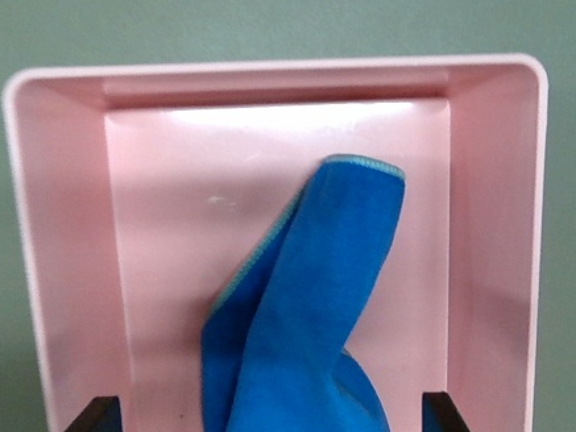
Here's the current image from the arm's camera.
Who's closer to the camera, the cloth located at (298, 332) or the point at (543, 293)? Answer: the cloth located at (298, 332)
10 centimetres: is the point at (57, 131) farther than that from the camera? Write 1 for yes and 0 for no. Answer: 1
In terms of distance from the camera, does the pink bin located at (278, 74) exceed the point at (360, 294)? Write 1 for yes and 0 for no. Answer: 0
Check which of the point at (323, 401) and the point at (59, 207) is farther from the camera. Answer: the point at (323, 401)
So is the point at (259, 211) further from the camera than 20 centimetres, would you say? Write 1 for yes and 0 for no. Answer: 1
